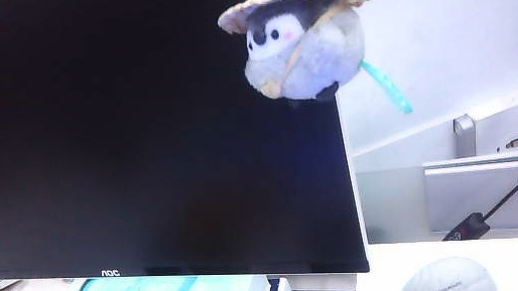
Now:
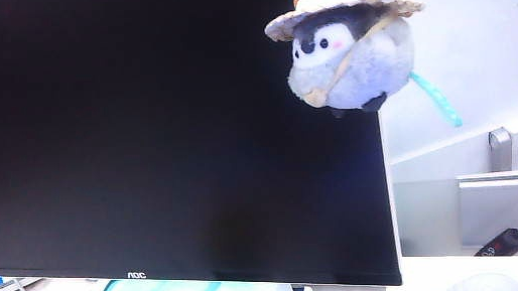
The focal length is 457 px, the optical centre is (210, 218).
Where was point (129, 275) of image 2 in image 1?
[103, 273]
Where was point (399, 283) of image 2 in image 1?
[367, 270]
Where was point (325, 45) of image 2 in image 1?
[276, 36]
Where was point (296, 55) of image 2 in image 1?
[250, 47]
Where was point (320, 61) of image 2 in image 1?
[273, 53]
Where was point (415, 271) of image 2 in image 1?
[382, 257]
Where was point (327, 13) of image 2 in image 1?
[277, 4]
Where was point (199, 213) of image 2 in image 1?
[168, 209]
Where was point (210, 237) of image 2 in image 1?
[180, 231]
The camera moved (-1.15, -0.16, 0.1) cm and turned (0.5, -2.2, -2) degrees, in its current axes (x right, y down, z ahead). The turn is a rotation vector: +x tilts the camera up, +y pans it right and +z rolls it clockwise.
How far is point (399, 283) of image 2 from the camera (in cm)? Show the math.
Same point in image 1: (367, 270)
Lens distortion: small
Corrected for the turn = (367, 270) rotated by (-0.5, 2.2, 2) degrees = (385, 281)
Parallax in x = 385 - 399 = -14 px
Pixels from centre = 385 - 210 = 175 px
Depth = (focal length * move right - pixels from centre * move ahead) / parallax = (457 * (-1.15) - 175 * 0.1) / (-14) = (-525.55 - 17.5) / (-14) = -543.05 / (-14) = 38.8 cm
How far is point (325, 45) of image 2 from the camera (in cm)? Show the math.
Same point in image 1: (276, 36)
Lens distortion: small
Corrected for the turn = (276, 36) rotated by (-0.5, 2.2, 2) degrees = (300, 42)
Parallax in x = 300 - 325 = -25 px
Pixels from centre = 300 - 210 = 90 px
Depth = (focal length * move right - pixels from centre * move ahead) / parallax = (457 * (-1.15) - 90 * 0.1) / (-25) = (-525.55 - 9) / (-25) = -534.55 / (-25) = 21.4 cm
